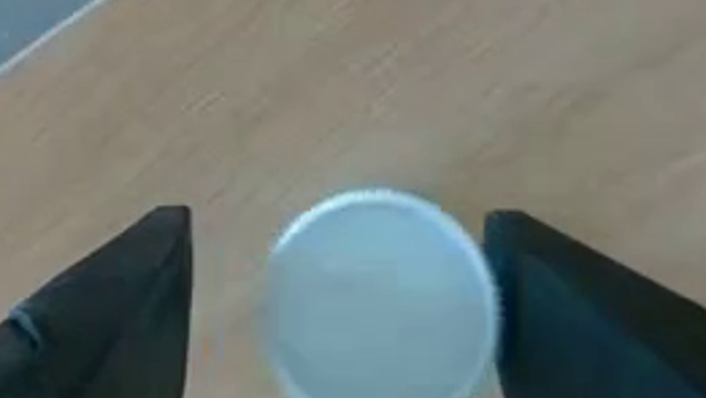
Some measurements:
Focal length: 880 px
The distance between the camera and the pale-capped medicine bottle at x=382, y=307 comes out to 9.5 centimetres.
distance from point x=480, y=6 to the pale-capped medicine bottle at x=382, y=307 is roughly 7.8 centimetres
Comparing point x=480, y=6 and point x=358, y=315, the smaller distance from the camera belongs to point x=358, y=315.
